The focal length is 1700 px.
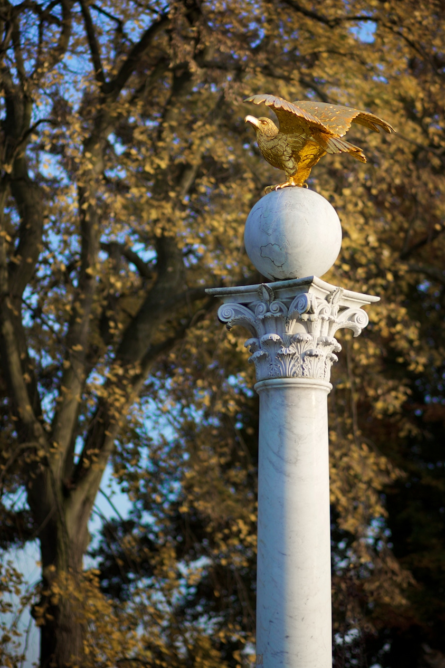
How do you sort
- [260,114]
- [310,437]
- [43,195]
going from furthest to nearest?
[260,114], [43,195], [310,437]

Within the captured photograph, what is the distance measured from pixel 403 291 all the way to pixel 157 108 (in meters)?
9.64

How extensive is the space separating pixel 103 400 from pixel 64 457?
1.21m

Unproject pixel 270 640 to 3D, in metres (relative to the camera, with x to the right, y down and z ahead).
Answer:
(0.27, 1.71, 9.47)

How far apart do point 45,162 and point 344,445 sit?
6466 mm

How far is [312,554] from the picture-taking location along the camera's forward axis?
9700mm

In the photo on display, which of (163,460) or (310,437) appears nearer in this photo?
(310,437)

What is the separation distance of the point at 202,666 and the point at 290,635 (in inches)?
424

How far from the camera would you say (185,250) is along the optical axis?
28.7m

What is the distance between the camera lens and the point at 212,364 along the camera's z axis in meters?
24.1

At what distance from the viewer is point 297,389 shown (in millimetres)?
10168

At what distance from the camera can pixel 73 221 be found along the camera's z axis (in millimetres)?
21799

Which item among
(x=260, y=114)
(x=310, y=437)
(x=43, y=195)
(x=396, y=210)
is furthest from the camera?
(x=396, y=210)

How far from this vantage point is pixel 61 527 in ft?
65.5

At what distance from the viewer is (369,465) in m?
24.0

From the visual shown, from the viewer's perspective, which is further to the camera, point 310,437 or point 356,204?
point 356,204

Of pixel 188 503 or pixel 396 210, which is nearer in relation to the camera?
pixel 188 503

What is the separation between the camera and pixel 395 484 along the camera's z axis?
37.5 metres

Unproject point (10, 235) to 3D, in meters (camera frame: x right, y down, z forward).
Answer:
(-2.95, -1.38, 23.66)

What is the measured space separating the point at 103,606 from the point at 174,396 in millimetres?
7283

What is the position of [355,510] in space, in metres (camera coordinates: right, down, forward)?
(2.17, 2.88, 27.71)

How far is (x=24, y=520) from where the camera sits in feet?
89.7

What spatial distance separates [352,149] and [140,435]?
50.8ft
